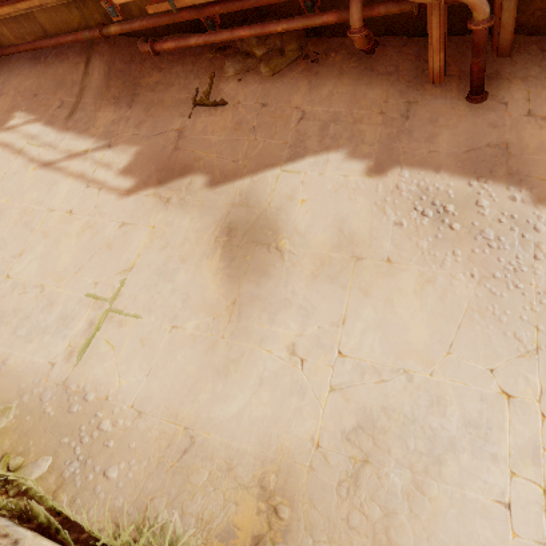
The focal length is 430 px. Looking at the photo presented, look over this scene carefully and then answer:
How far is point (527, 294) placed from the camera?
4100mm

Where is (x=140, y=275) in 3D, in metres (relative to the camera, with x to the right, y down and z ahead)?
(-1.55, 0.01, 4.98)

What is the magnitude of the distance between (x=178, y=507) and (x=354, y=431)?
1.53m

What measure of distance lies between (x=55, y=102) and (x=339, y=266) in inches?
224

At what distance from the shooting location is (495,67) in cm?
514

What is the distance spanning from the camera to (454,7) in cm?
507

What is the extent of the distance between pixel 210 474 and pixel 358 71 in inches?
200

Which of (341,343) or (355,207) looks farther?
(355,207)

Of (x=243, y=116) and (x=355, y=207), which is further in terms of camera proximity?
(x=243, y=116)

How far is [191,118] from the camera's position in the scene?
240 inches

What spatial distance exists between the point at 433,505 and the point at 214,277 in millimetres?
2843

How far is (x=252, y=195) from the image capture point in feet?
17.2

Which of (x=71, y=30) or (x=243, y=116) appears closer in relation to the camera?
(x=243, y=116)

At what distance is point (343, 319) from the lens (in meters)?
4.31

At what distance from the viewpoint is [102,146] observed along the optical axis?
6.21 m

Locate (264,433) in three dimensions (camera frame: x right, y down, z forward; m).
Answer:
(-0.08, 1.35, 3.85)

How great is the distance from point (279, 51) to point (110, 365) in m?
4.67

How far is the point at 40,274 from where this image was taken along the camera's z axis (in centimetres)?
526

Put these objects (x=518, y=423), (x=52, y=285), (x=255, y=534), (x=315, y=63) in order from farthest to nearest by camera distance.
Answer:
(x=315, y=63) → (x=52, y=285) → (x=518, y=423) → (x=255, y=534)

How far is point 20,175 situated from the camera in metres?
6.20

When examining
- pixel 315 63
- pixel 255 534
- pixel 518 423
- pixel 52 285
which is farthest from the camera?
pixel 315 63

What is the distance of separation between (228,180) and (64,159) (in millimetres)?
2744

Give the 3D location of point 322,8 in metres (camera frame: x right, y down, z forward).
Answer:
(0.67, -3.63, 5.50)
